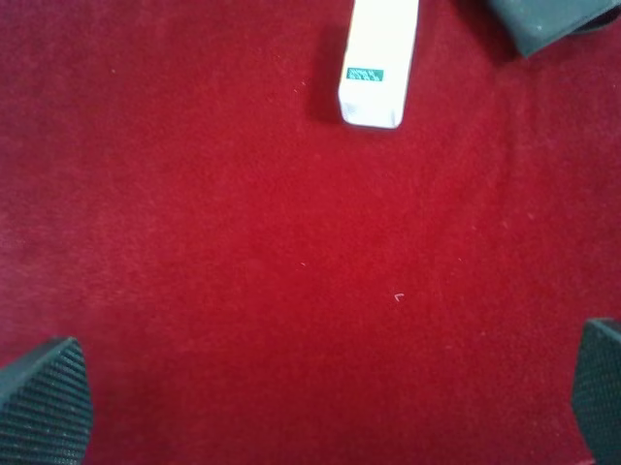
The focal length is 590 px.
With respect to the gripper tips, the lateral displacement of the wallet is 144 millimetres to the right.
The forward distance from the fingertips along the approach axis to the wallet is 307 millimetres.
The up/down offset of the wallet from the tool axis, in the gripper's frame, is 44 millimetres up.
